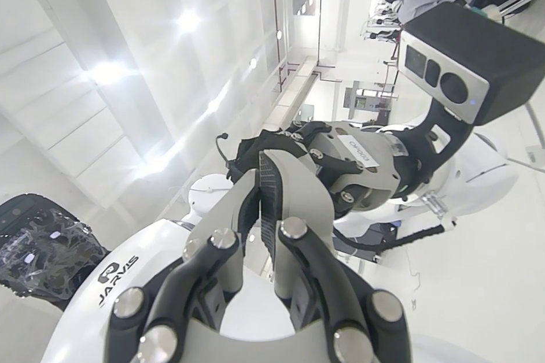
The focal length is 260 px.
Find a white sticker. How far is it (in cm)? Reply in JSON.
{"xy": [361, 156], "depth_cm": 18.9}
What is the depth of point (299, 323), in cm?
8.0
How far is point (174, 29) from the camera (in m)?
3.640
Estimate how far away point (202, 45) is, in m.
4.148
